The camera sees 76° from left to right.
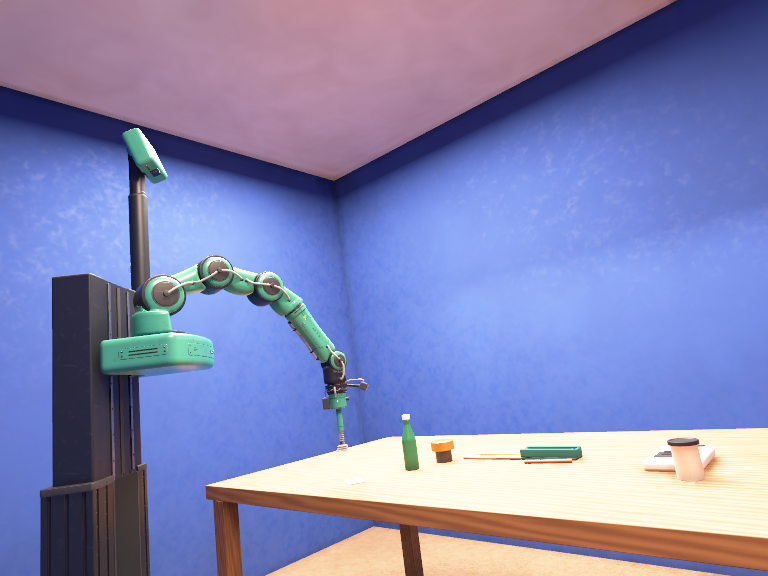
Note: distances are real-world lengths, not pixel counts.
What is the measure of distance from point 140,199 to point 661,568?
2.745 metres

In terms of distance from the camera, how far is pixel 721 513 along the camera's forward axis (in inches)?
34.56

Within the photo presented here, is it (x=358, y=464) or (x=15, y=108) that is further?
(x=15, y=108)

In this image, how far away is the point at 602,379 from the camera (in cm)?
259.2

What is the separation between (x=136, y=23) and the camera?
7.067 feet

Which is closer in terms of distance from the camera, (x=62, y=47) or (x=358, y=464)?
(x=358, y=464)

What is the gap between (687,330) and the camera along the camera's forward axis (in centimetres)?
234.6

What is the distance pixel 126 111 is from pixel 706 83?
3019 mm

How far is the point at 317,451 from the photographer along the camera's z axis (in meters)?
3.378

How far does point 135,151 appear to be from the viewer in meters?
1.461

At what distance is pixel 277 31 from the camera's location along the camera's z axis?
2.310 m

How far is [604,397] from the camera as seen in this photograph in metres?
2.581

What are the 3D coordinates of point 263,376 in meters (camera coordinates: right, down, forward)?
(-0.780, 0.573, 3.189)

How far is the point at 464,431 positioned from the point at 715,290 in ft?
5.280

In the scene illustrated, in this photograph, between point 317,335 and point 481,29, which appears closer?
point 317,335

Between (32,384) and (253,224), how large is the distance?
5.235 ft

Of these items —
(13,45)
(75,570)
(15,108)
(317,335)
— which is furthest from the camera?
(15,108)

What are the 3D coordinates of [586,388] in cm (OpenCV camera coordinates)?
(108.7, 54.0, 264.5)

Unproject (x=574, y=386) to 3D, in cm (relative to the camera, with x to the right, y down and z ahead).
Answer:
(104.0, 53.8, 268.8)

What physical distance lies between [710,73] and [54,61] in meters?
3.100

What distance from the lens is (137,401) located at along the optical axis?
4.363ft

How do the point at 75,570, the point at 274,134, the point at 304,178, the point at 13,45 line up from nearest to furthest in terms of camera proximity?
the point at 75,570 → the point at 13,45 → the point at 274,134 → the point at 304,178

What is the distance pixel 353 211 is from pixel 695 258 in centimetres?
238.0
